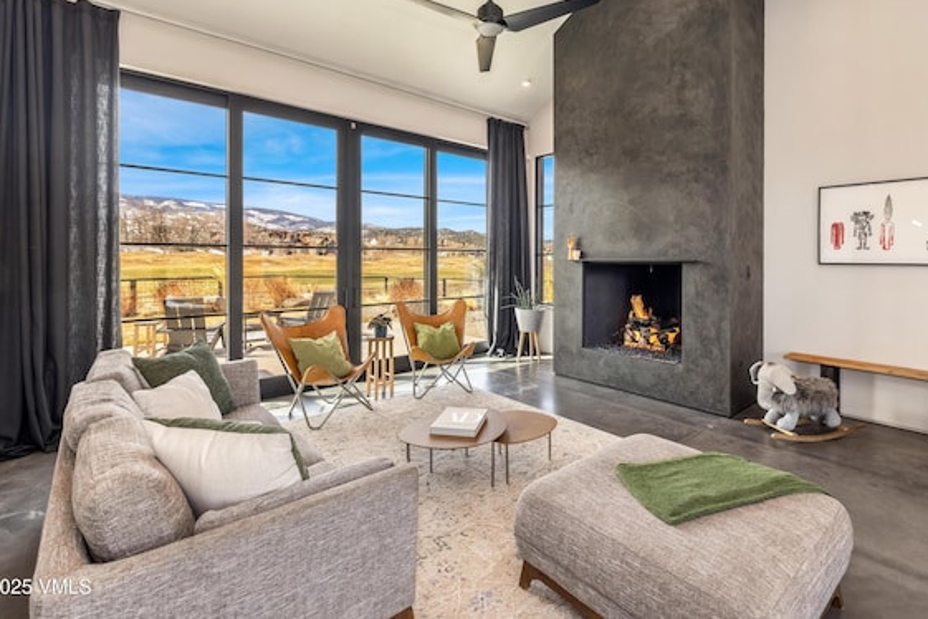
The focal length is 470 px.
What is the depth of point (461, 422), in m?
2.695
